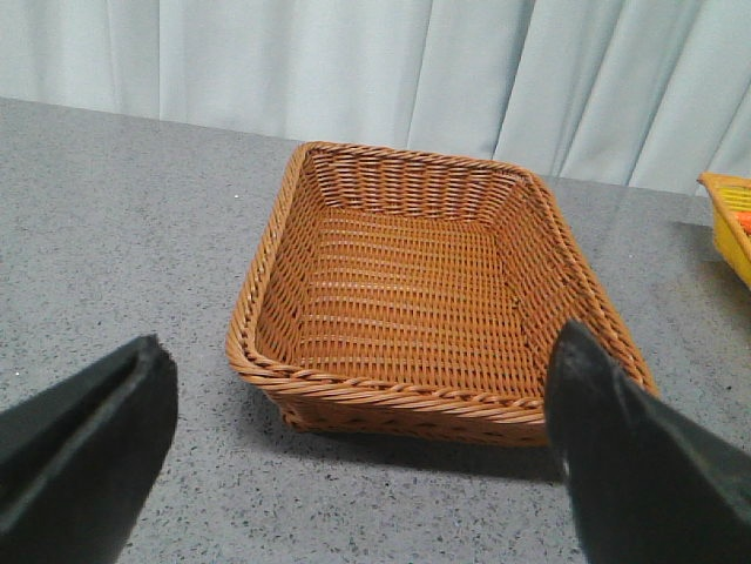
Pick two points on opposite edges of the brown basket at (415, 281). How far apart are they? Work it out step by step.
True span ~ 24.4 cm
Opposite edges: (245, 281), (613, 308)
Span in the image = sqrt((613 - 245)**2 + (308 - 281)**2) = 369 px
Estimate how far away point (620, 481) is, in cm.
8.2
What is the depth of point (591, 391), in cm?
9.0
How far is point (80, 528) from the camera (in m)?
0.074
